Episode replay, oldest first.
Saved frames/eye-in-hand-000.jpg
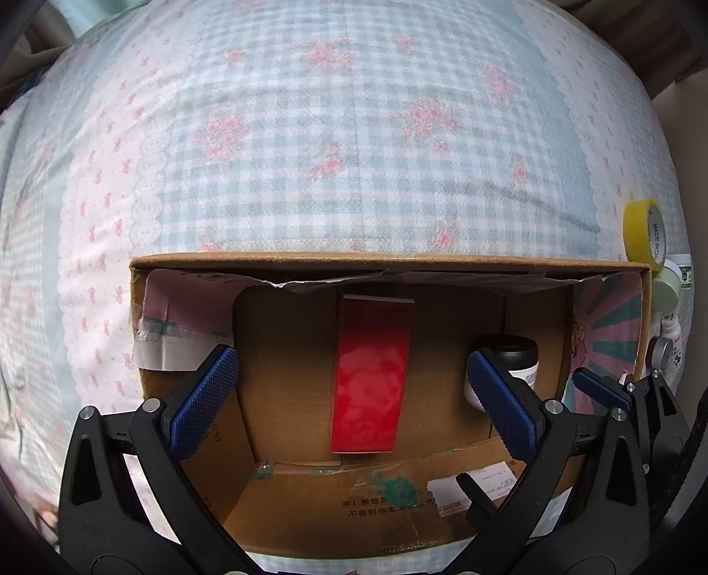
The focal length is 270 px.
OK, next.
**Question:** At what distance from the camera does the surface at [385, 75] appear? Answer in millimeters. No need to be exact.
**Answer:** From the lens, the surface at [385, 75] is about 183 millimetres away.

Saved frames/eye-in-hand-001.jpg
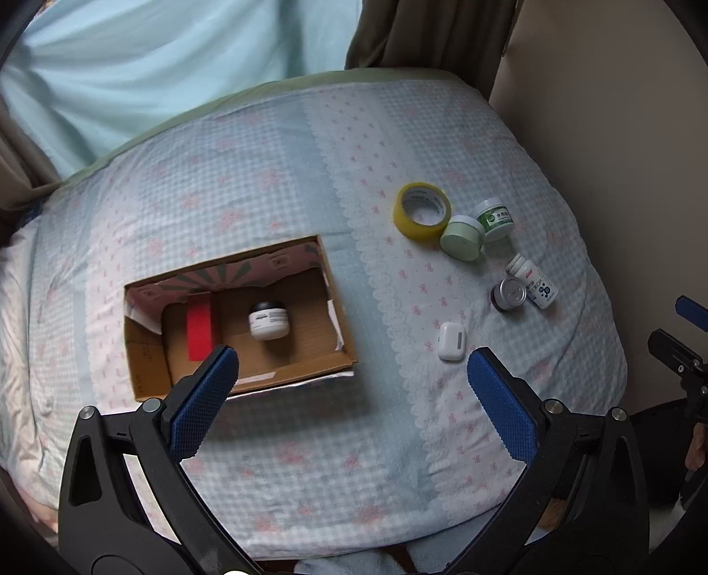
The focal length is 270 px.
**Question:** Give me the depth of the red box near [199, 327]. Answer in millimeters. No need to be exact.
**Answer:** The camera sees the red box near [199, 327] at a depth of 346 millimetres.

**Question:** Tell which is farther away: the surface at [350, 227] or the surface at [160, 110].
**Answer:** Comparing how far the surface at [350, 227] and the surface at [160, 110] are from the camera, the farther is the surface at [160, 110].

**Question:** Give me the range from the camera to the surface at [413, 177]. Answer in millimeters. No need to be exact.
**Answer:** Looking through the camera, the surface at [413, 177] is about 504 millimetres away.

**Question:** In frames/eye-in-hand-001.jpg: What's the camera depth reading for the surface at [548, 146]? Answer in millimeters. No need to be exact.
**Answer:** The camera's distance to the surface at [548, 146] comes out to 553 millimetres.

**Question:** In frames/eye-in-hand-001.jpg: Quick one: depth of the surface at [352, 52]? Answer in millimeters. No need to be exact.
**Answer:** The surface at [352, 52] appears at a camera distance of 602 millimetres.

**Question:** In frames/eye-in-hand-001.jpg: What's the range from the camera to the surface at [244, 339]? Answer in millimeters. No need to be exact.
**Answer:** The depth of the surface at [244, 339] is 379 millimetres.

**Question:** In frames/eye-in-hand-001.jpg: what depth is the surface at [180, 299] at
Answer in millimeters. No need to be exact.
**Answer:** The surface at [180, 299] is at a depth of 369 millimetres.

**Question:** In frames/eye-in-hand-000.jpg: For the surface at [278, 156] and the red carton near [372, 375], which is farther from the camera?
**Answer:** As for the surface at [278, 156] and the red carton near [372, 375], the farther away is the surface at [278, 156].

